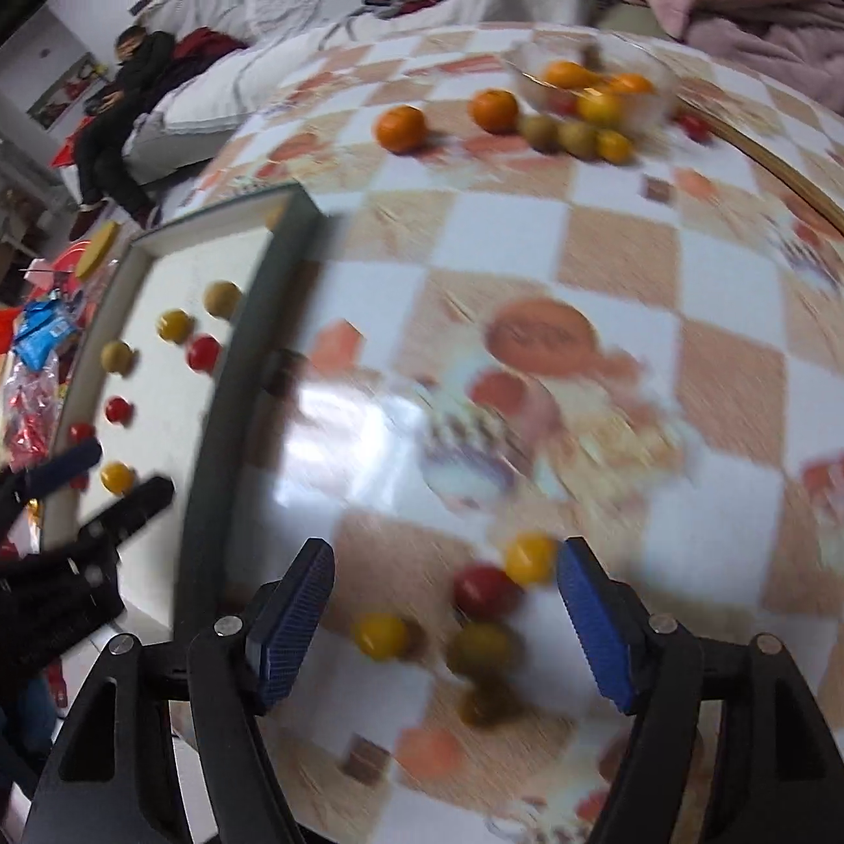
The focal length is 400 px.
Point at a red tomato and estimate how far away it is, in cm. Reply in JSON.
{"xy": [485, 589], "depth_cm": 14.0}
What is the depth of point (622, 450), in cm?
15.7
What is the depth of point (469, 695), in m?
0.135
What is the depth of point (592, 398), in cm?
16.5
